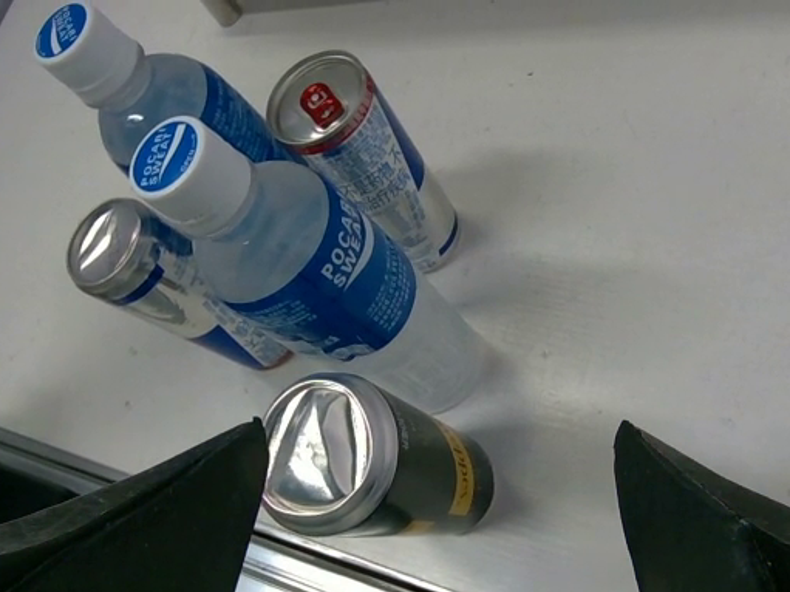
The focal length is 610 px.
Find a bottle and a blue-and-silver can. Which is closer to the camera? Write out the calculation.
Bottle: at (286, 251), depth ≈ 20.5 cm
Blue-and-silver can: at (129, 258), depth ≈ 28.3 cm
Depths: 20.5 < 28.3
Answer: bottle
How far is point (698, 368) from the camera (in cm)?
31.1
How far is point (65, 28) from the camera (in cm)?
22.2
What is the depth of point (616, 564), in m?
0.298
